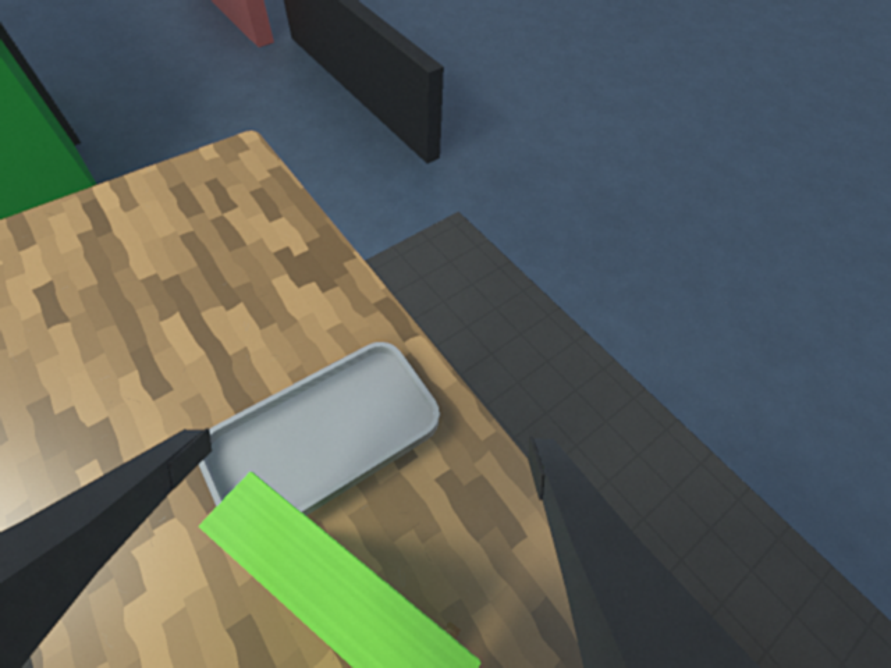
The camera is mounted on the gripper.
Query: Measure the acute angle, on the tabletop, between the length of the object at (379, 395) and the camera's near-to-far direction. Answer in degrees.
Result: About 52°.
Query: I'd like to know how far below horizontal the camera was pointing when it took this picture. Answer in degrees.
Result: About 58°.
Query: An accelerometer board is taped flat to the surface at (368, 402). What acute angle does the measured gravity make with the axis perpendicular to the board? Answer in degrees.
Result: About 0°.
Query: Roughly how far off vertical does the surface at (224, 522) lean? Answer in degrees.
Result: About 90°.
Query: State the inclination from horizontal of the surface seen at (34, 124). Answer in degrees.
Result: About 90°.
